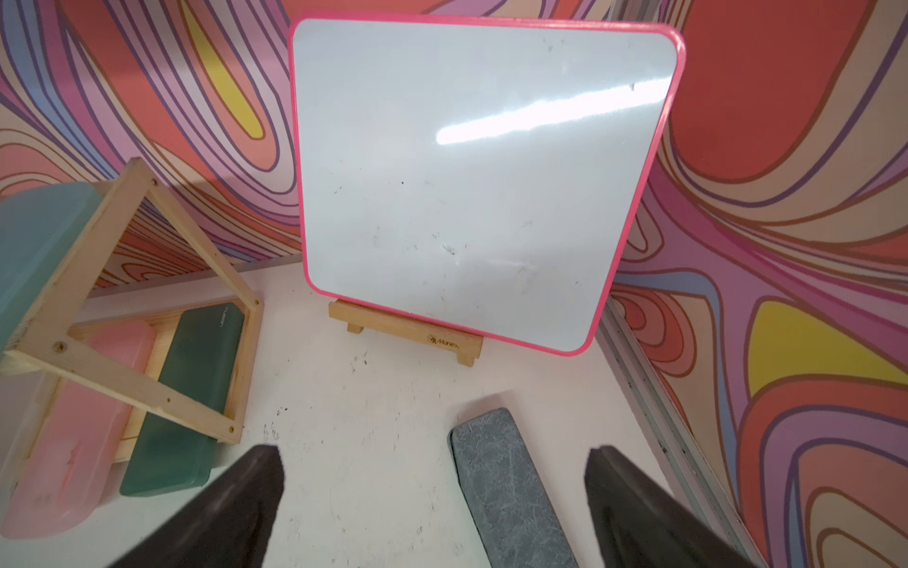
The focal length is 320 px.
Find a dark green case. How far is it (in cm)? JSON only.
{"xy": [171, 460], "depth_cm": 31.2}
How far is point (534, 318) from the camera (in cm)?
34.1
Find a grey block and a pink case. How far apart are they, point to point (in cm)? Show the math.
Grey block: at (515, 519), depth ≈ 28.4 cm
Pink case: at (64, 476), depth ≈ 31.3 cm
Offset across the image ≈ 43.9 cm
Depth offset = 31.3 - 28.4 = 2.9 cm
Straight-line distance = √(offset across the image² + depth offset²) = √(43.9² + 2.9²) = 44.0 cm
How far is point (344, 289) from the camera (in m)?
0.402
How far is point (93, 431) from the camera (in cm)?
33.8
